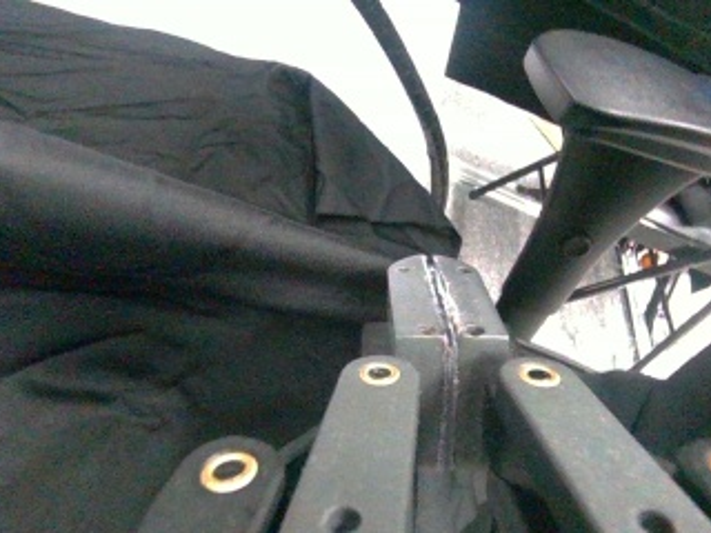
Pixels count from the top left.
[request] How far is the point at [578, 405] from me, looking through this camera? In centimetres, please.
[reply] about 6.4 centimetres
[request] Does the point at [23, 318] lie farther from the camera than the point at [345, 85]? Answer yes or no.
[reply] no
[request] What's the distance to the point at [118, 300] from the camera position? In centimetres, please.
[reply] about 16.9 centimetres
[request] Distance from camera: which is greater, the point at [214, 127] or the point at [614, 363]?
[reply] the point at [614, 363]
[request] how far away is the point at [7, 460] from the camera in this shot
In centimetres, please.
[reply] about 13.8 centimetres
